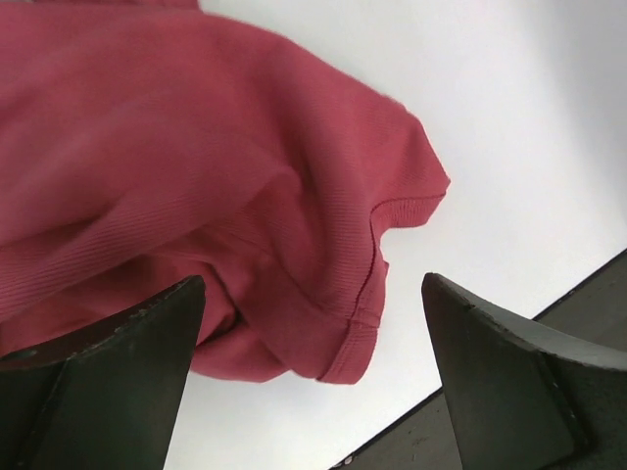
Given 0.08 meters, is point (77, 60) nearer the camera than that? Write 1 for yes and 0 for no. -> 0
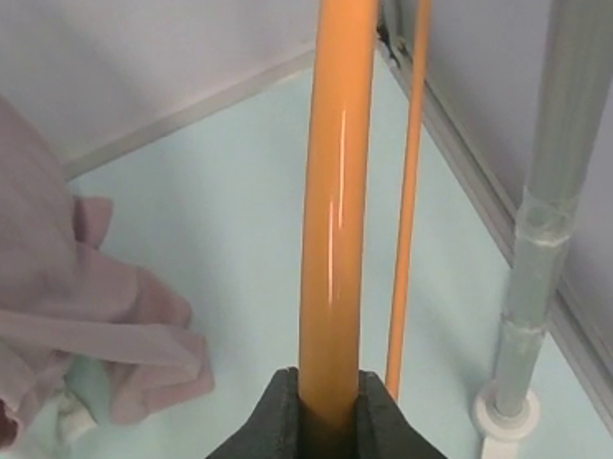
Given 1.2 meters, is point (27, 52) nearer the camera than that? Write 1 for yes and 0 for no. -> 1
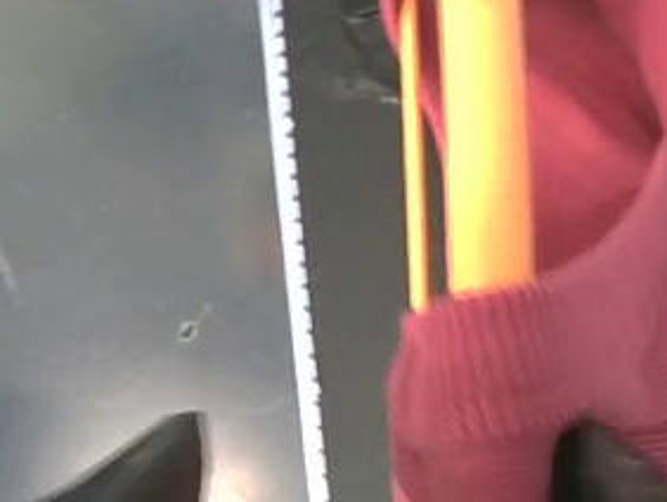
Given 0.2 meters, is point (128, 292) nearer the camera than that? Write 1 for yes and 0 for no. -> 0
